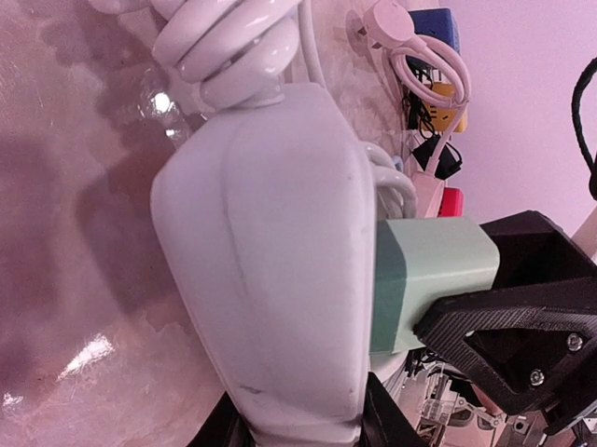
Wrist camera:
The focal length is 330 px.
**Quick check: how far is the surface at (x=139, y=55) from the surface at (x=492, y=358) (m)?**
Approximately 0.165 meters

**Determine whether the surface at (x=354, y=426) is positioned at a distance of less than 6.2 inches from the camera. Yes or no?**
Yes

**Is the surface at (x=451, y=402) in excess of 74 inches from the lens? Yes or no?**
No

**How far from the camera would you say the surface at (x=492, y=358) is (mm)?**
Approximately 98 millimeters

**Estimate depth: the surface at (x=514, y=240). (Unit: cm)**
Approximately 11.4 centimeters

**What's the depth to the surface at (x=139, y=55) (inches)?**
Approximately 3.7 inches

